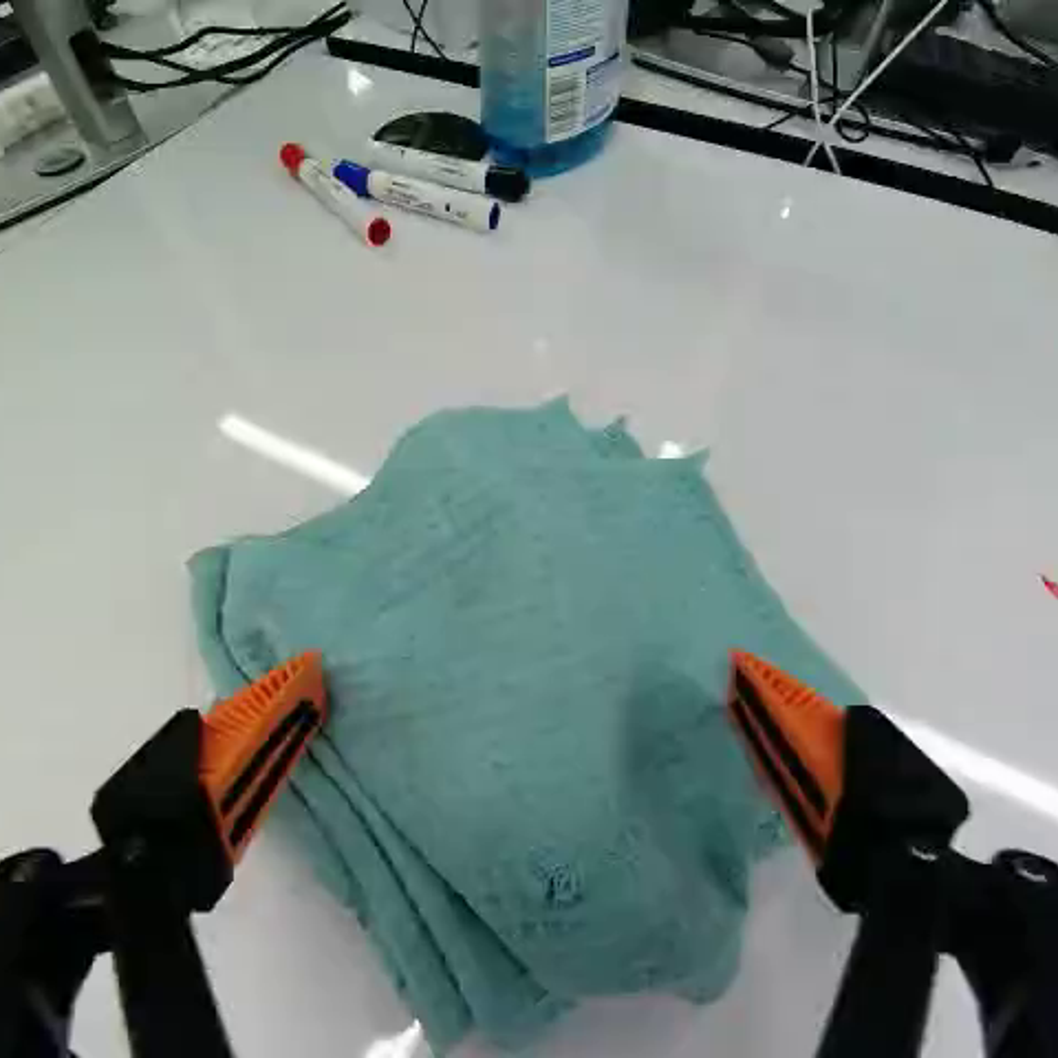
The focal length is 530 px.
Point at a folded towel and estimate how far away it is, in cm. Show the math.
Location: (545, 640)
Endpoints: (377, 471), (720, 992)
Size in pixels = sqrt((720 - 377)^2 + (992 - 471)^2) = 624 px
True size: about 19.9 cm
Distance from the camera = focal length * true size / size in pixels = 530 * 19.9 / 624 = 16.9 cm
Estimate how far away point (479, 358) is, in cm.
28.7
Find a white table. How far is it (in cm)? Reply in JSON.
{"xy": [893, 417], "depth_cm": 27.0}
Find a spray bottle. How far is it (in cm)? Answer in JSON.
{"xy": [549, 78], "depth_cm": 32.4}
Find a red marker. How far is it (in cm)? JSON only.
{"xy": [338, 195], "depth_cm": 34.3}
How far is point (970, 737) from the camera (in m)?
0.195
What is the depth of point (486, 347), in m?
0.292
